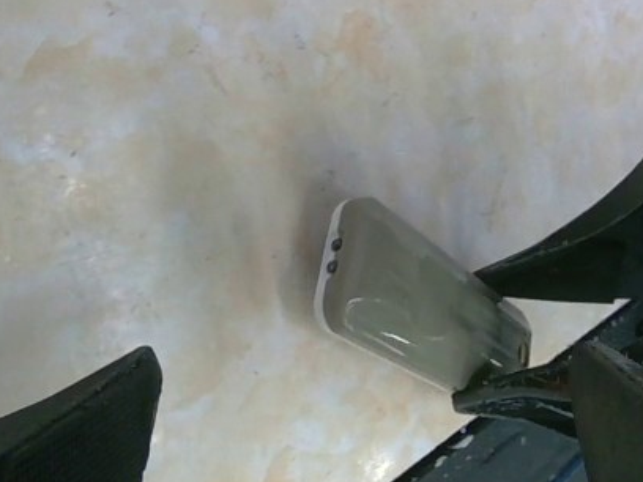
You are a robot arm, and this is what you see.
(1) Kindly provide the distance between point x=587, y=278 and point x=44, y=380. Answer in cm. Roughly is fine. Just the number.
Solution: 20
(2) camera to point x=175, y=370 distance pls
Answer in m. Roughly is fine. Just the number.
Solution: 0.21
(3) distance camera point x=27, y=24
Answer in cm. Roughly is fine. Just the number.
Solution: 18
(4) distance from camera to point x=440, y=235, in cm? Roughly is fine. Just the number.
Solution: 30
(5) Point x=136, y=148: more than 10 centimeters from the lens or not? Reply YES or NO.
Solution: YES.
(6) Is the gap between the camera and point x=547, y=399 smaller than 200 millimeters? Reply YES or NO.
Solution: NO.
